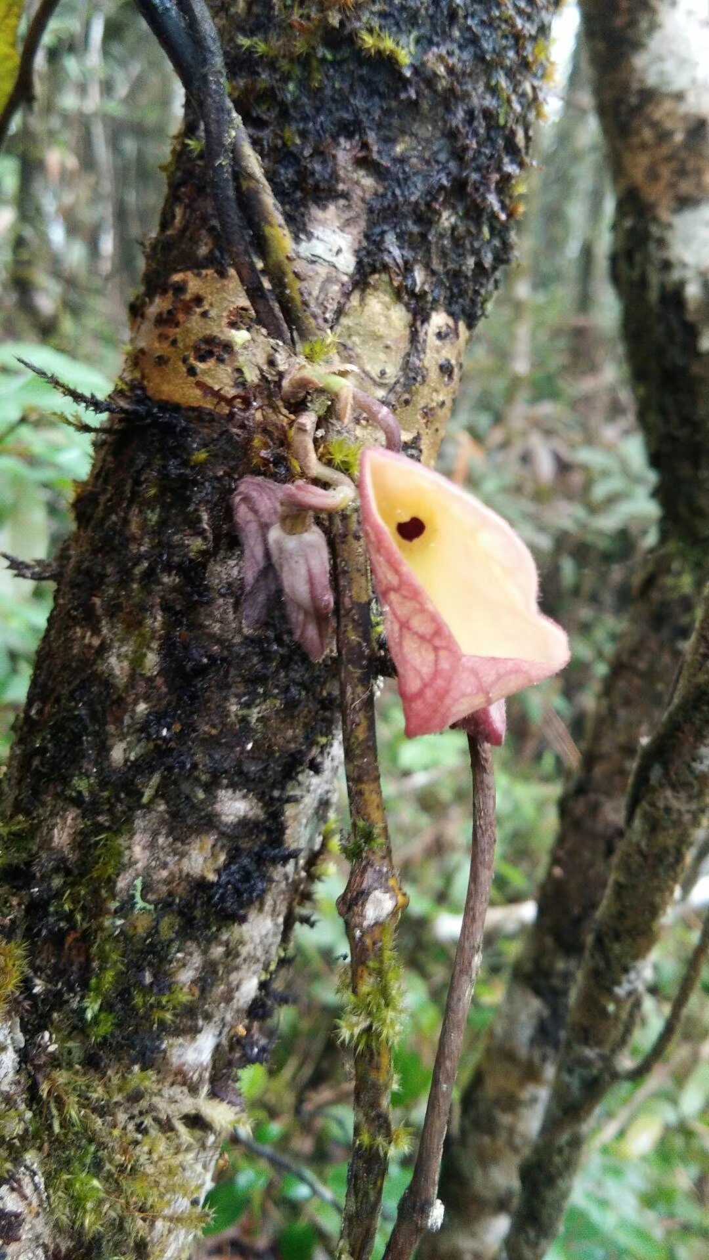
Which one is physically bigger: the curved flower tube near (453, 598), or the flower bud near (255, 543)?
curved flower tube
how long is the drooping bud cluster near (288, 556) actually, not in the image
Answer in inches. Leave out the unit.
1.5
